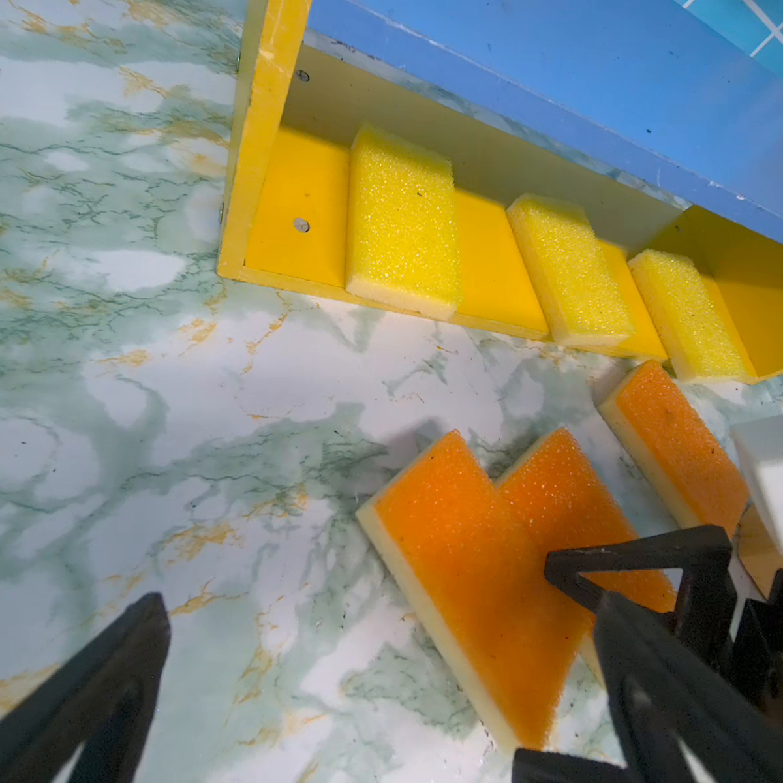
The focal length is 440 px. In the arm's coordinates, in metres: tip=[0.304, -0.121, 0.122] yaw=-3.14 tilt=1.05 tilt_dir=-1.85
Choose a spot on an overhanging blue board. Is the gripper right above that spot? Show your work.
Overhanging blue board: pixel (609, 82)
Spot straight below the gripper: (257, 623)
Gap right in the picture ≈ 0.097 m
Gap up in the picture ≈ 0.199 m
Picture right, in the arm's axes = (cos(yaw), sin(yaw)) = (cos(-3.14), sin(-3.14)) = (-1.000, -0.002)
Picture up, in the arm's axes = (-sin(yaw), cos(yaw)) = (0.002, -1.000)
Move = gap right * picture right + gap up * picture up = 0.097 * (-1.000, -0.002) + 0.199 * (0.002, -1.000) = (-0.097, -0.199) m
Target = tip + move = (0.304, -0.121) + (-0.097, -0.199) = (0.207, -0.320) m
Distance to move = sqrt((-0.097)^2 + (-0.199)^2) = 0.221 m
Lined up (within 0.02 m)? 0.221 >= 0.02, so no
